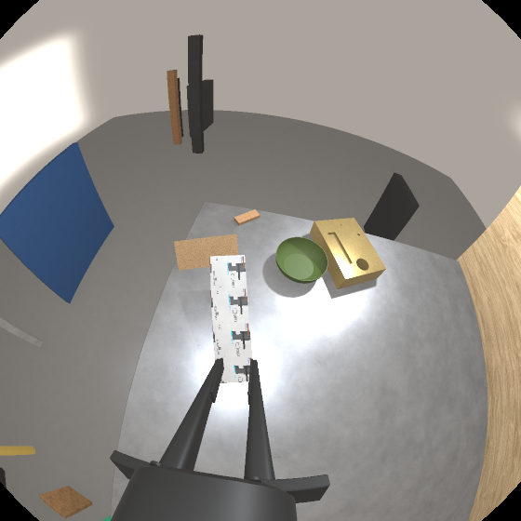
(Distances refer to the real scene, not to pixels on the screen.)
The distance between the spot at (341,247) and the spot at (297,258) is 10.8 cm.
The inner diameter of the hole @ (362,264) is 3.3 cm.
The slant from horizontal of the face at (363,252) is 0 degrees.
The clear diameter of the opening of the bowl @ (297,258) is 11.1 cm.
